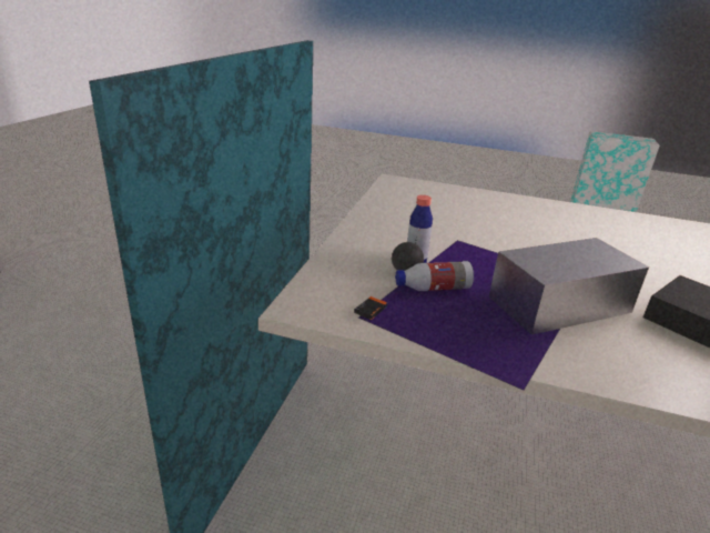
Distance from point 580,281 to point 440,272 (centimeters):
24
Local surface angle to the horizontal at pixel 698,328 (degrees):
90
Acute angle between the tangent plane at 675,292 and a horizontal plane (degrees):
0
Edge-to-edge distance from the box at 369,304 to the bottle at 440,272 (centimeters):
5
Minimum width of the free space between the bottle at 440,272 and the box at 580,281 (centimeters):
3
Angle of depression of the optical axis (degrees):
28
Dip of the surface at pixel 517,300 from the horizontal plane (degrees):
90
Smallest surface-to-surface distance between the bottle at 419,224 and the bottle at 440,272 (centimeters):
7
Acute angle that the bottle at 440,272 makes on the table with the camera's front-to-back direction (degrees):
77
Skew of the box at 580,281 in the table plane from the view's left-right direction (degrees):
22
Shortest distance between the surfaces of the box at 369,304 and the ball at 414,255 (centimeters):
11
